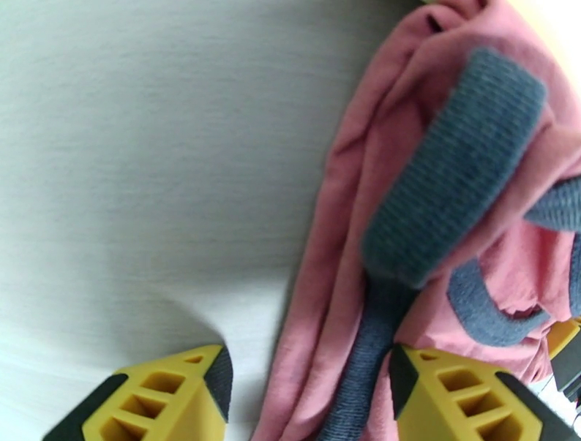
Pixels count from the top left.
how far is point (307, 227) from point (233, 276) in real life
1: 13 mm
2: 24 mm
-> 2
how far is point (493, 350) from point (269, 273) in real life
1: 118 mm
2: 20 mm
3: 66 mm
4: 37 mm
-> 1
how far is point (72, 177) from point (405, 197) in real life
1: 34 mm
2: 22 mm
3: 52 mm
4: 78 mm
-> 4
